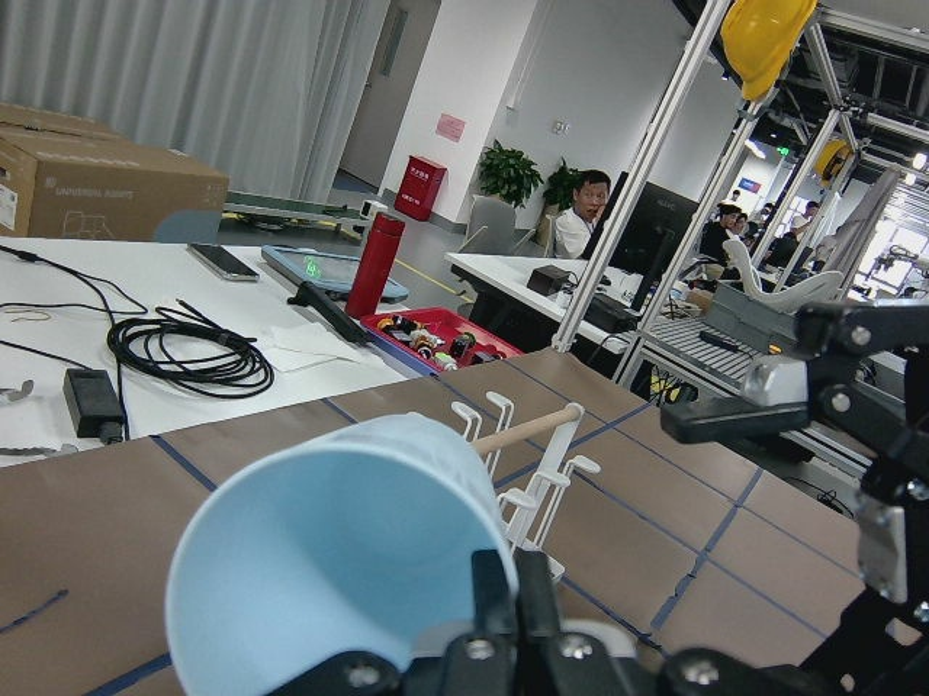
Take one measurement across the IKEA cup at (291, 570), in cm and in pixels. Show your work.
Actual size ≈ 7.9 cm
Opposite edges: (166, 605), (498, 513)
Size in the image = √((498 - 166)² + (605 - 513)²) = 345 px
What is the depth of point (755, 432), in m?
0.186
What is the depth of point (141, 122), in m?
3.498
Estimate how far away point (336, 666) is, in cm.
10.6
